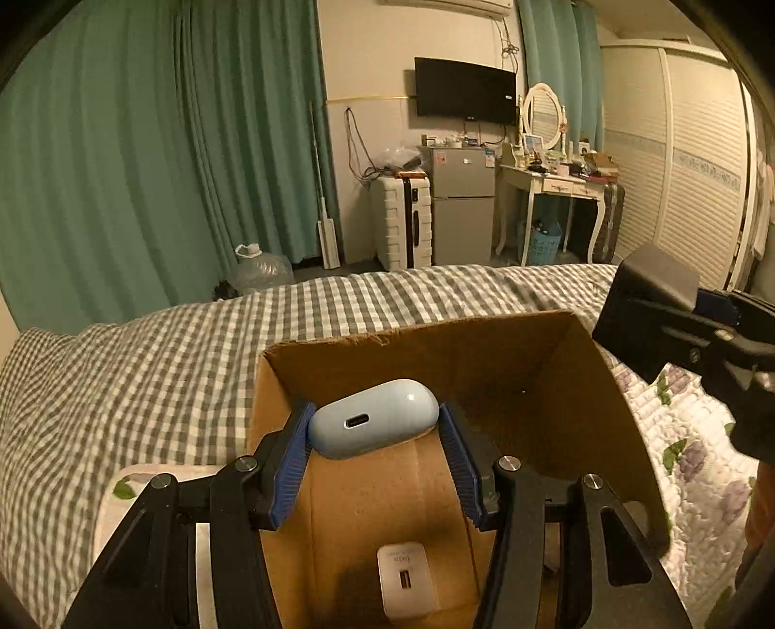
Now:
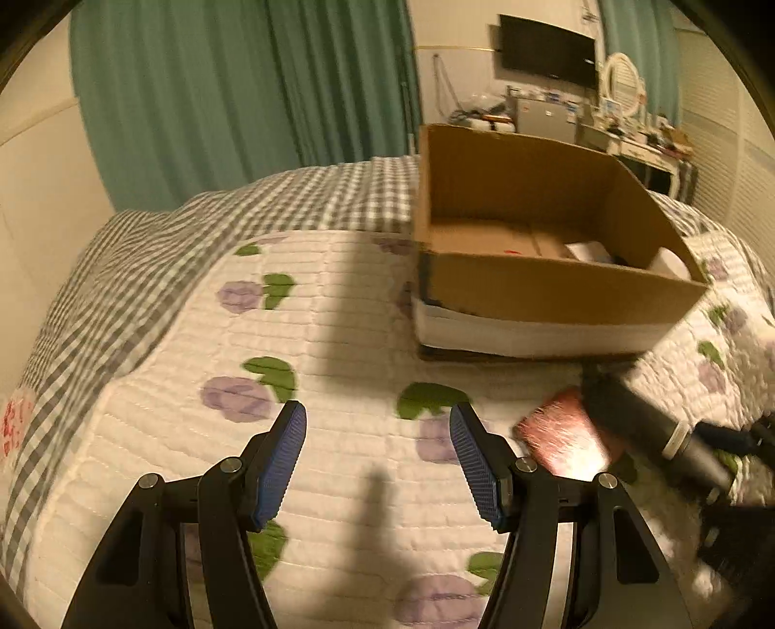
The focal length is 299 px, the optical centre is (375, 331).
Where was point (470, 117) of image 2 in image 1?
[383, 175]
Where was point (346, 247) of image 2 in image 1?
hidden
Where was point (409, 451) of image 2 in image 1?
out of view
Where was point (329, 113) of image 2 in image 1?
[240, 183]
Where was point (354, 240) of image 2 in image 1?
hidden
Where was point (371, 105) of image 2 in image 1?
[281, 171]
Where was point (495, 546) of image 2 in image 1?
out of view
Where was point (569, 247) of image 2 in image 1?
hidden
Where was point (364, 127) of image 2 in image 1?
[276, 195]
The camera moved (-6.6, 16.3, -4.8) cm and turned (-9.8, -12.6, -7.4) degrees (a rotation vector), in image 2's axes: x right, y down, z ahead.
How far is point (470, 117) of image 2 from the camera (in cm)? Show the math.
In image 1: (383, 175)
Lens distortion: too large to triangulate
Depth ≈ 136.0 cm
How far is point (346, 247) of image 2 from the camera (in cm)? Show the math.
In image 1: hidden, so can't triangulate
Depth ≈ 28.3 cm
